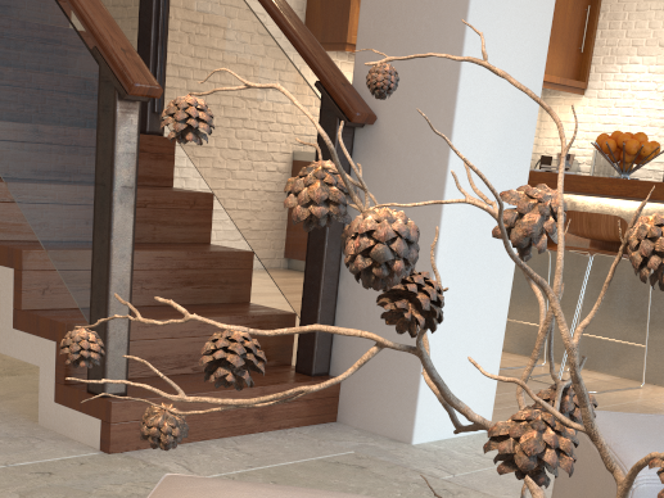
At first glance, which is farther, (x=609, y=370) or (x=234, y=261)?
(x=609, y=370)

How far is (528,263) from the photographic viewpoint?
5.95m

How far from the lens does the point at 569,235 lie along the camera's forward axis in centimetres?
579

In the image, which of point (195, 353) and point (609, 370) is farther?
point (609, 370)

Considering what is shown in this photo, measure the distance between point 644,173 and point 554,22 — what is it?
1571 millimetres

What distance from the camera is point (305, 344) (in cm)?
397

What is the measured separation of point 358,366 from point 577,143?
35.8ft

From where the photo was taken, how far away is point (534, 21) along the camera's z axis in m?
3.91

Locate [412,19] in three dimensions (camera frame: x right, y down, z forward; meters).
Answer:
(0.25, -0.69, 3.80)

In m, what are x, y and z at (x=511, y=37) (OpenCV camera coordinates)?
(0.56, -0.64, 3.83)

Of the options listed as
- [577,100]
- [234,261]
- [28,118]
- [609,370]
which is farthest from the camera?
[577,100]

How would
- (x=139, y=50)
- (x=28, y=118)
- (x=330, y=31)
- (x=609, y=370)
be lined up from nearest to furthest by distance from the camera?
(x=28, y=118), (x=139, y=50), (x=609, y=370), (x=330, y=31)

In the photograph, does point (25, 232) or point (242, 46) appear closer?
point (25, 232)

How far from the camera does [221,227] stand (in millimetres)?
8755

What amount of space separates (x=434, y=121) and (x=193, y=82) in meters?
1.13

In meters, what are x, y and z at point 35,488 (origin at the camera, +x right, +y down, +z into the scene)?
(-0.78, 0.61, 2.86)

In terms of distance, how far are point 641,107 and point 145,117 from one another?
7.27 meters

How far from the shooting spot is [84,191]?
3.40 meters

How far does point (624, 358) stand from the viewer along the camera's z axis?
5.55 metres

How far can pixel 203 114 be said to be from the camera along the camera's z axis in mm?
790

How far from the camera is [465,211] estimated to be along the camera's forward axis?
3783 mm

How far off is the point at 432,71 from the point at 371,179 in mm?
392

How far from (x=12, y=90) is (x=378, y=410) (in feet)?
5.15
